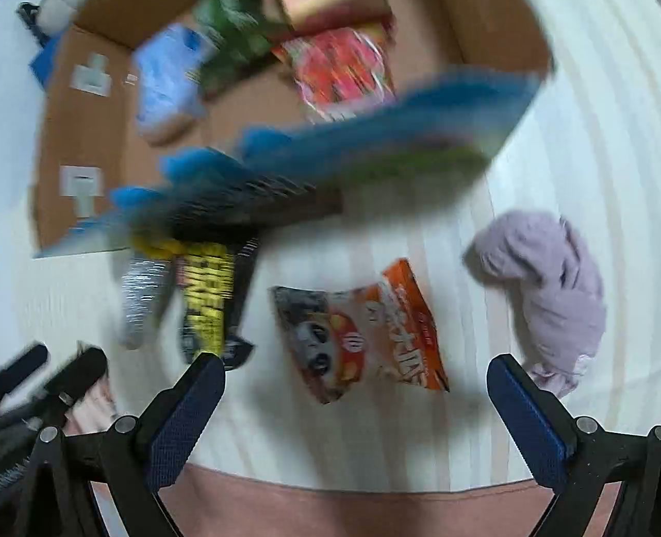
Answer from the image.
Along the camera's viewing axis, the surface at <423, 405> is 19.2cm out.
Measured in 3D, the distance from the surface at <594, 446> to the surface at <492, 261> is 11.9cm.
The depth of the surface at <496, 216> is 16.8cm.
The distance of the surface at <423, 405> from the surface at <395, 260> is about 9.9cm.
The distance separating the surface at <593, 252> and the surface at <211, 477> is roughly 39.8cm.
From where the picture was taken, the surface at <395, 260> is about 19.1cm away.
